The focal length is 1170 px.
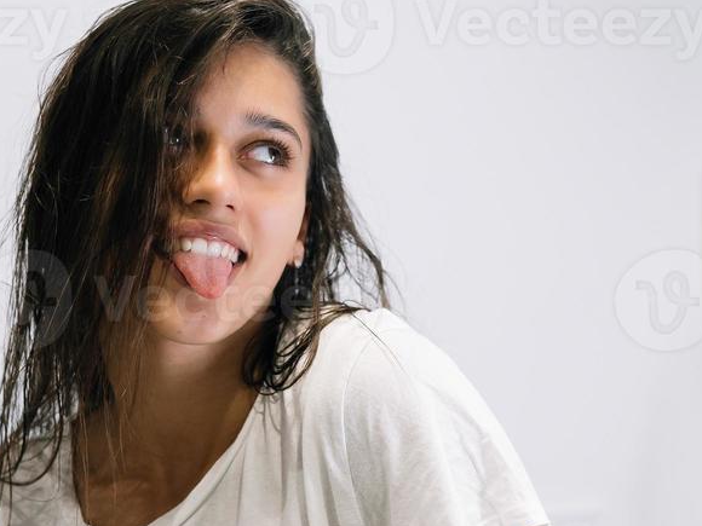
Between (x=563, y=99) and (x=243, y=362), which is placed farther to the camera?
(x=563, y=99)

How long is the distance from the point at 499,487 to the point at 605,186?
591mm

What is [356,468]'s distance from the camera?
771mm

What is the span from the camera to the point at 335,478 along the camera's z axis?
0.78 metres

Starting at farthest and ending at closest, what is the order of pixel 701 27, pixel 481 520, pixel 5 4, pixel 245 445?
pixel 701 27, pixel 5 4, pixel 245 445, pixel 481 520

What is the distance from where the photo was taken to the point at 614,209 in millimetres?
1233

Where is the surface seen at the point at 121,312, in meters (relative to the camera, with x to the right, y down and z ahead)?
(-0.16, 0.04, 0.85)

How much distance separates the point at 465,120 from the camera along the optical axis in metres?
1.18

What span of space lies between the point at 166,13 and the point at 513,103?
19.0 inches

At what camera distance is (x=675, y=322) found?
1.25 meters

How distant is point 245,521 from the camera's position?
31.9 inches

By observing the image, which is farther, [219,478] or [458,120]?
[458,120]

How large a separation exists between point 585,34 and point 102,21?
0.56 metres

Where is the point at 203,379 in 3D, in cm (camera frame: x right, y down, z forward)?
(-11, 9, 88)

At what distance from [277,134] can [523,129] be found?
0.44 metres

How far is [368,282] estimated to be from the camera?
112cm

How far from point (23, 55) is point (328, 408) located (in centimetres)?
49

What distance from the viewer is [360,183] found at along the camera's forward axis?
115cm

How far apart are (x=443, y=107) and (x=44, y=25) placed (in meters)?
0.38

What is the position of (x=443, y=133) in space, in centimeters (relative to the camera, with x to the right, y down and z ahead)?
(9, -13, 118)

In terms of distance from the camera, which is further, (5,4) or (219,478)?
(5,4)

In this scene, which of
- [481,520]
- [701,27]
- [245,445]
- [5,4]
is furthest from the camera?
[701,27]

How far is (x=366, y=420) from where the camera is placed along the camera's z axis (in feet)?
2.49
